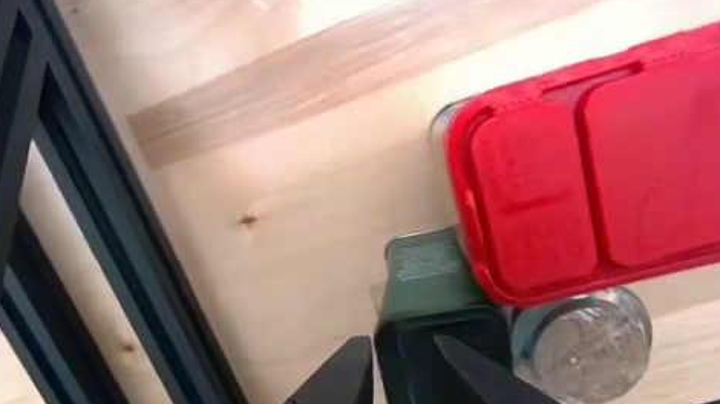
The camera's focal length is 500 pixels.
Sideways and up-down adjustment to point the claw at the red-lidded container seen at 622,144, in cm? Format: JSON Use signs: + is right and up.
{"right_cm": 4.5, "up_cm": 4.5}
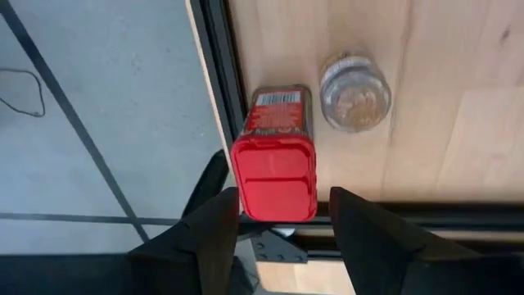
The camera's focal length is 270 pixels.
Sideways and up-down adjustment to point the claw at the red-topped spice seen at 274,156, in cm? Format: JSON Use signs: + is right and up.
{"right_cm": -0.5, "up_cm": 0.4}
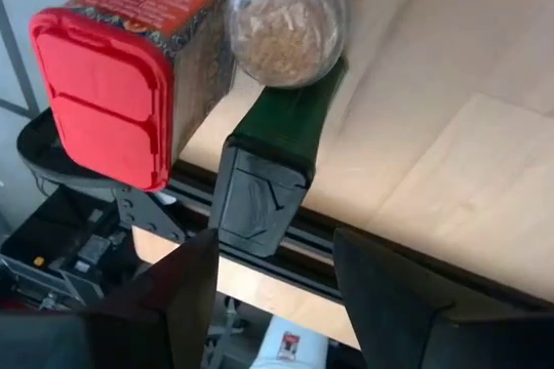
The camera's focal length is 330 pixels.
Sideways and up-down adjustment to point the claw at the red-topped spice seen at 113,93, in cm? Format: JSON Count right and up as positive.
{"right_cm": -5.1, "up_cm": 4.8}
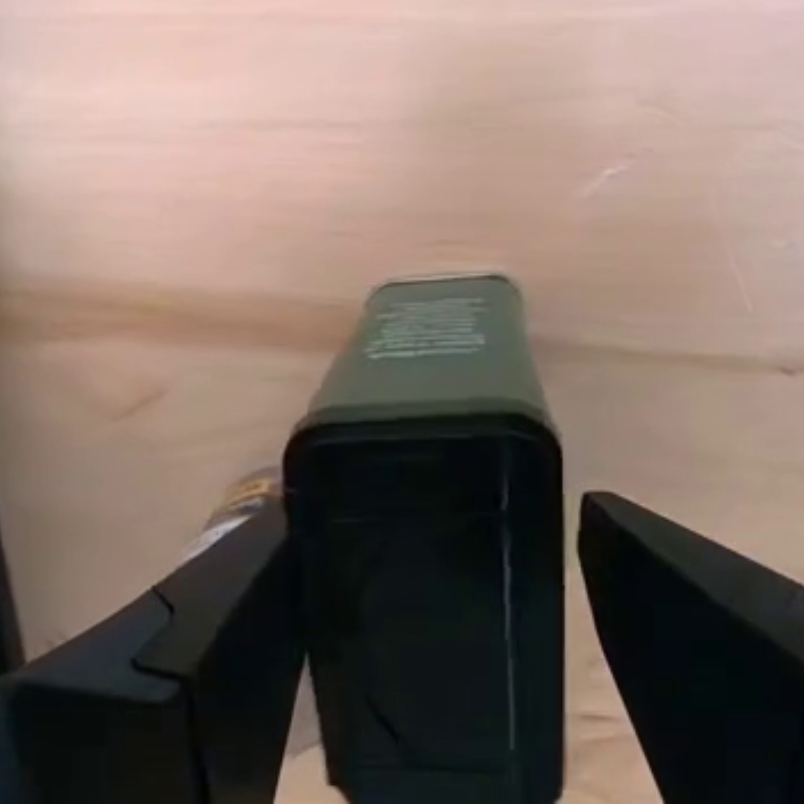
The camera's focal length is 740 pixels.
Sideways and up-down adjustment to point the claw at the dark green-black spice tin seen at 429,374, in cm? Format: JSON Count right and up as positive.
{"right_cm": -0.2, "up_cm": 2.6}
